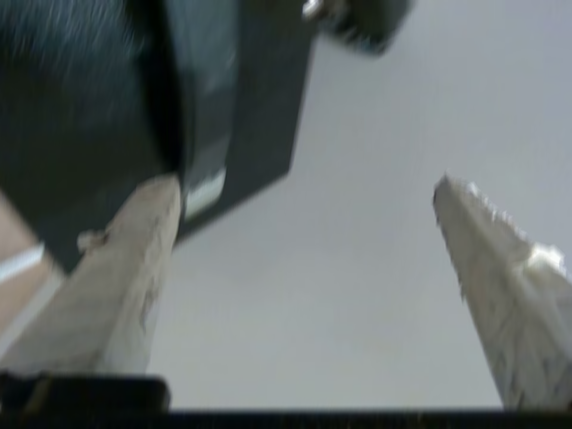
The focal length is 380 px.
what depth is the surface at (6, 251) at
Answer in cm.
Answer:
33.0 cm
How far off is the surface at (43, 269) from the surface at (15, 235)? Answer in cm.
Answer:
6.2 cm
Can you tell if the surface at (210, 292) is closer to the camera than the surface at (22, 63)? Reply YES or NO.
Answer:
NO
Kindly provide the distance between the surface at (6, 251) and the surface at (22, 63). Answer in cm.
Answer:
29.2 cm
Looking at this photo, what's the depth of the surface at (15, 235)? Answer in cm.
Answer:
32.9 cm
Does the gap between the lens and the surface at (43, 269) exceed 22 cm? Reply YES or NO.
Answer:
YES
